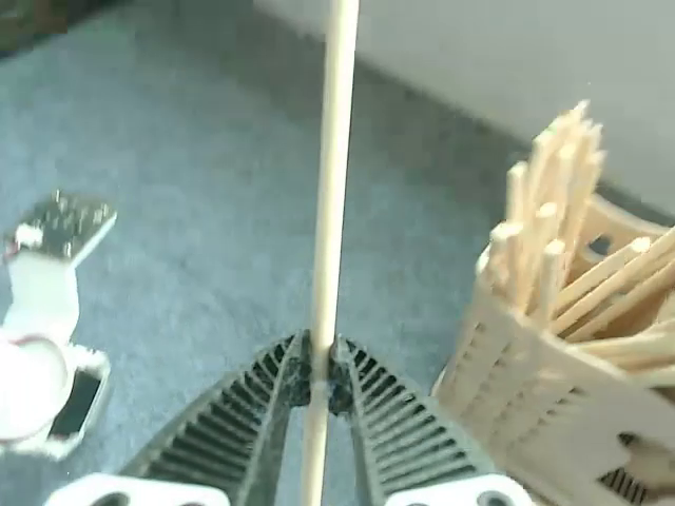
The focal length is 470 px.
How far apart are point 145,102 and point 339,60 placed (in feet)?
1.396

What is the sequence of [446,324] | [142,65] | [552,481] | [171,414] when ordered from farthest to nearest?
[142,65], [446,324], [171,414], [552,481]

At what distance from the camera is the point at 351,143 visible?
44.1 cm

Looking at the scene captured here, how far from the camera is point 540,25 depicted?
1.271 ft

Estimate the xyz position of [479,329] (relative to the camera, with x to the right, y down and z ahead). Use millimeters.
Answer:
(61, 36, 225)

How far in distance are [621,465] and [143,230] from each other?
35.8 centimetres

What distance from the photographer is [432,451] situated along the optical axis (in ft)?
0.284

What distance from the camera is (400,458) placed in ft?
0.281

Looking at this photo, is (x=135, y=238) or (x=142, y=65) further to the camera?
(x=142, y=65)

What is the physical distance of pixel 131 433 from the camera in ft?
0.998

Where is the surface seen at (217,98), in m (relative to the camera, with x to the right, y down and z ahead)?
(-0.130, -0.154, 0.473)

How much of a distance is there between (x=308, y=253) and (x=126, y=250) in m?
0.145

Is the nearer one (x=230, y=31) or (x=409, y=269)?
(x=409, y=269)

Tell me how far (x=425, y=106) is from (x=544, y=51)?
115 mm

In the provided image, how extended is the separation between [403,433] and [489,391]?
18.3 cm

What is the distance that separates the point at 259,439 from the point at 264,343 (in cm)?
25.3

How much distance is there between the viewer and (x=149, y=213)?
398 mm

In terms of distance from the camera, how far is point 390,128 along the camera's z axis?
451mm

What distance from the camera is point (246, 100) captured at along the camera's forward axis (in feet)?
1.544

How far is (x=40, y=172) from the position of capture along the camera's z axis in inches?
16.57

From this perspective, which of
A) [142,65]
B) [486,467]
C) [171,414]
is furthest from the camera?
[142,65]

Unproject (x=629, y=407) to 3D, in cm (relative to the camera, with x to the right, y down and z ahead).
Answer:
(10.8, 6.0, 18.5)

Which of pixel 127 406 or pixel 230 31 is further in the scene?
pixel 230 31
